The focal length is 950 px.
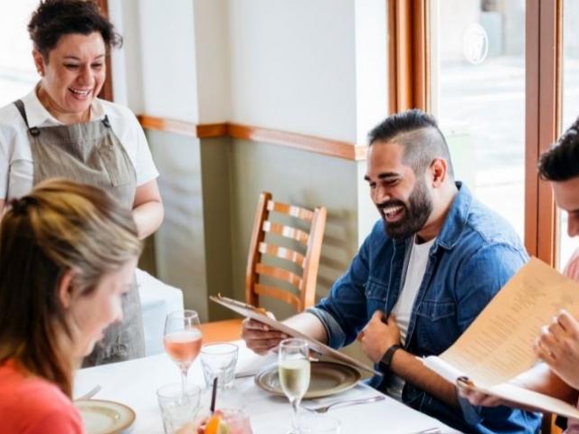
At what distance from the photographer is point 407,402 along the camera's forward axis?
7.17 feet

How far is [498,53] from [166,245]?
7.78 feet

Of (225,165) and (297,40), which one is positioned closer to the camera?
(297,40)

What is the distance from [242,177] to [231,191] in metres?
0.13

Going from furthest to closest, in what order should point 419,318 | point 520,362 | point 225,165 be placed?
point 225,165 → point 419,318 → point 520,362

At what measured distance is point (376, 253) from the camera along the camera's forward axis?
2445mm

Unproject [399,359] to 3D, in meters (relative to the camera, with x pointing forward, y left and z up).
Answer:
(2.16, -0.25, -0.32)

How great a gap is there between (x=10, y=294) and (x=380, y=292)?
1279 millimetres

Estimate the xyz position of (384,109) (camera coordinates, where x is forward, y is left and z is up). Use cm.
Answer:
(349, -35, 40)

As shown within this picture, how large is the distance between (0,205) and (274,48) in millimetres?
1774

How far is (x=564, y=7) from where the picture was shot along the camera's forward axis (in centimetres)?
280

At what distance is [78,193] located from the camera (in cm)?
132

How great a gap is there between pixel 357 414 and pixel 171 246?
10.2ft

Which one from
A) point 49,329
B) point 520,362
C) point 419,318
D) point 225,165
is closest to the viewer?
point 49,329

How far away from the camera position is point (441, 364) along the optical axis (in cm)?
178

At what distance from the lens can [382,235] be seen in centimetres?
245

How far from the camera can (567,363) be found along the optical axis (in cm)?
165

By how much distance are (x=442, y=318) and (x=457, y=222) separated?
23cm

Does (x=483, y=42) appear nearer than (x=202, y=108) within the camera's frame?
Yes

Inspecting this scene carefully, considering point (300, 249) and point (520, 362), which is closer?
point (520, 362)

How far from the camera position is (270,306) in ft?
13.8

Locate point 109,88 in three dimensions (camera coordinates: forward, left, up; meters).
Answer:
(5.06, 0.97, 0.69)

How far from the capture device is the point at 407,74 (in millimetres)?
3479
